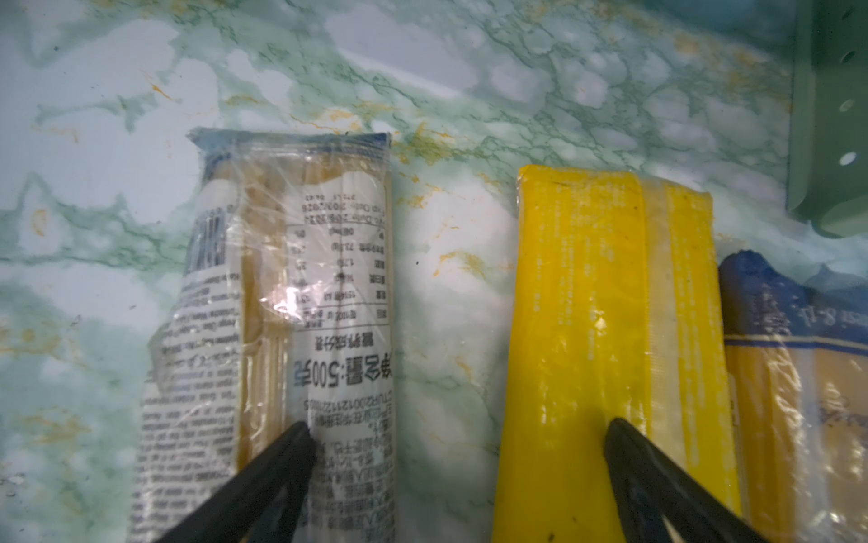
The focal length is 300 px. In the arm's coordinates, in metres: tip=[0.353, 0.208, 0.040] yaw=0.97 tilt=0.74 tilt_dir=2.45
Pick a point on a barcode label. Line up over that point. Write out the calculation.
Barcode label: pixel (206, 251)
Spot straight below the gripper: (449, 417)
Offset right in the image ≈ -0.083 m
Offset up in the image ≈ 0.055 m
Image right, in the arm's axes = (cos(yaw), sin(yaw)) = (cos(0.97), sin(0.97)) = (0.565, 0.825)
Image up, in the arm's axes = (-sin(yaw), cos(yaw)) = (-0.825, 0.565)
Move = offset right × image right + offset up × image up = -0.083 × (0.565, 0.825) + 0.055 × (-0.825, 0.565) = (-0.092, -0.037) m
Target = tip + move = (0.353, 0.208) + (-0.092, -0.037) = (0.261, 0.171) m
Distance to move = √((-0.092)² + (-0.037)²) = 0.099 m
Lined up before moving (within 0.02 m)? 0.099 ≥ 0.02, so no
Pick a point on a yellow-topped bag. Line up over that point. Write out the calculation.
Yellow-topped bag: pixel (616, 344)
Spot straight below the gripper: (449, 417)
Offset right in the image ≈ 0.055 m
Offset up in the image ≈ 0.026 m
Image right, in the arm's axes = (cos(yaw), sin(yaw)) = (cos(0.97), sin(0.97)) = (0.565, 0.825)
Image up, in the arm's axes = (-sin(yaw), cos(yaw)) = (-0.825, 0.565)
Move = offset right × image right + offset up × image up = 0.055 × (0.565, 0.825) + 0.026 × (-0.825, 0.565) = (0.010, 0.060) m
Target = tip + move = (0.353, 0.208) + (0.010, 0.060) = (0.363, 0.268) m
Distance to move = √(0.010² + 0.060²) = 0.061 m
Lined up before moving (within 0.02 m)? 0.061 ≥ 0.02, so no
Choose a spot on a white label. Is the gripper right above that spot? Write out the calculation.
White label: pixel (188, 438)
Spot straight below the gripper: (449, 417)
Offset right in the image ≈ -0.075 m
Offset up in the image ≈ 0.003 m
Image right, in the arm's axes = (cos(yaw), sin(yaw)) = (cos(0.97), sin(0.97)) = (0.565, 0.825)
Image up, in the arm's axes = (-sin(yaw), cos(yaw)) = (-0.825, 0.565)
Move = offset right × image right + offset up × image up = -0.075 × (0.565, 0.825) + 0.003 × (-0.825, 0.565) = (-0.045, -0.060) m
Target = tip + move = (0.353, 0.208) + (-0.045, -0.060) = (0.308, 0.148) m
Distance to move = √((-0.045)² + (-0.060)²) = 0.075 m
Lined up (within 0.02 m)? 0.075 ≥ 0.02, so no
